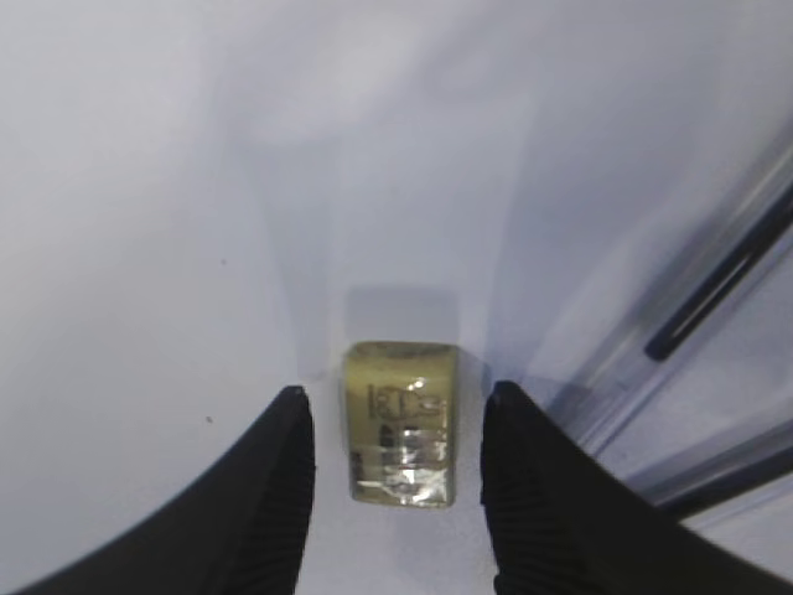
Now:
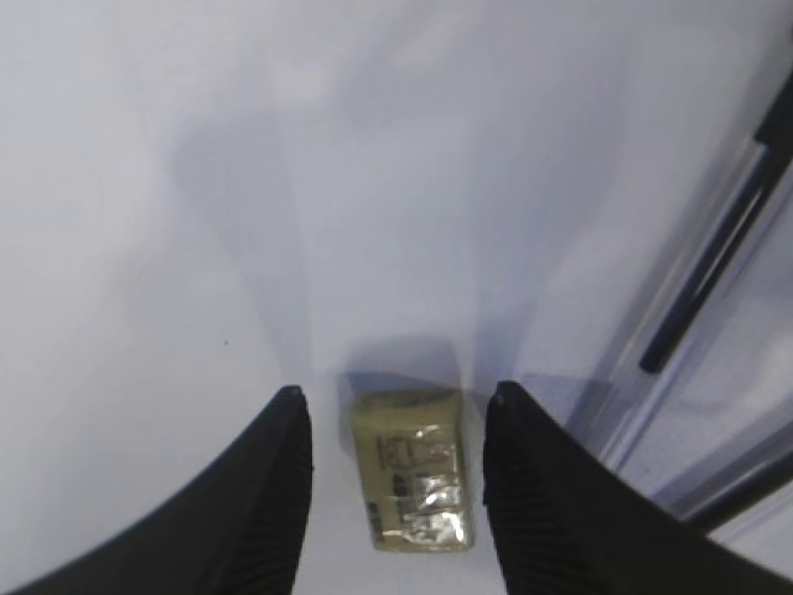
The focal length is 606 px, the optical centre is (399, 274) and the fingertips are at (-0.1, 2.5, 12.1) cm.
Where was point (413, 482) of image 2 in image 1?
[400, 434]
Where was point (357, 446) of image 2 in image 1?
[347, 392]
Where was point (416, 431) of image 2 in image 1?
[409, 383]
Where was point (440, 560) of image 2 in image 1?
[418, 516]
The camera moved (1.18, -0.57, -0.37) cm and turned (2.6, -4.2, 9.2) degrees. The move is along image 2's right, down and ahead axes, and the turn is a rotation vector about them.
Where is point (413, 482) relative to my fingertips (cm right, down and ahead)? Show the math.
Match in image 1: (400, 434)
Lens distortion: small
With the camera's turn undone = (400, 434) rotated by (-2.6, 4.2, -9.2) degrees = (473, 459)
Shift in x = 473 - 413 = 60 px
Pixels from centre = 473 - 399 = 74 px
Depth = (focal length * move right - pixels from centre * move ahead) / shift = (606 * 1.18 - 74 * (-0.37)) / 60 = (715.08 - (-27.38)) / 60 = 742.46 / 60 = 12.4 cm
Right of the camera = (x - centre x) * depth / focal length = (413 - 399) * 12.4 / 606 = 0.3 cm
Down from the camera = (y - centre y) * depth / focal length = (482 - 274) * 12.4 / 606 = 4.3 cm
Offset = (right, down, depth) - fingertips = (0.3, 4.3, 12.4) - (-0.1, 2.5, 12.1) = (0.4, 1.8, 0.3) cm
Would the fingertips close on that exact spot? maybe
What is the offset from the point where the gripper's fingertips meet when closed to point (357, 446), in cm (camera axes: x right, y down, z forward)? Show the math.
Match in image 1: (347, 392)
Lens distortion: small
With the camera's turn undone = (347, 392) rotated by (-2.6, 4.2, -9.2) degrees = (413, 424)
Shift in x = 413 - 357 = 56 px
Pixels from centre = 413 - 399 = 14 px
Depth = (focal length * move right - pixels from centre * move ahead) / shift = (606 * 1.18 - 14 * (-0.37)) / 56 = (715.08 - (-5.18)) / 56 = 720.26 / 56 = 12.9 cm
Right of the camera = (x - centre x) * depth / focal length = (357 - 399) * 12.9 / 606 = -0.9 cm
Down from the camera = (y - centre y) * depth / focal length = (446 - 274) * 12.9 / 606 = 3.7 cm
Offset = (right, down, depth) - fingertips = (-0.9, 3.7, 12.9) - (-0.1, 2.5, 12.1) = (-0.8, 1.2, 0.8) cm
Would the fingertips close on that exact spot? maybe
